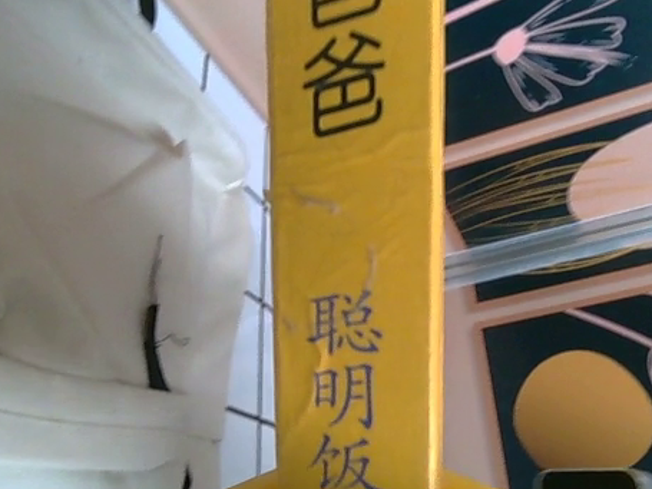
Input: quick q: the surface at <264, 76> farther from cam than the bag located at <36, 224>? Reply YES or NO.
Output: YES
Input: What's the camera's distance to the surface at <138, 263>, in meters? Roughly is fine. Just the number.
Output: 0.30
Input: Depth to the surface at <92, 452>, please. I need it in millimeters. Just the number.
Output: 249
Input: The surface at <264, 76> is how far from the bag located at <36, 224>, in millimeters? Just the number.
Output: 377
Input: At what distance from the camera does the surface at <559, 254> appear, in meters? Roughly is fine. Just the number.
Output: 0.85
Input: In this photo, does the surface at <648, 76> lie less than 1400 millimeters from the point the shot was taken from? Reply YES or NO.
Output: YES
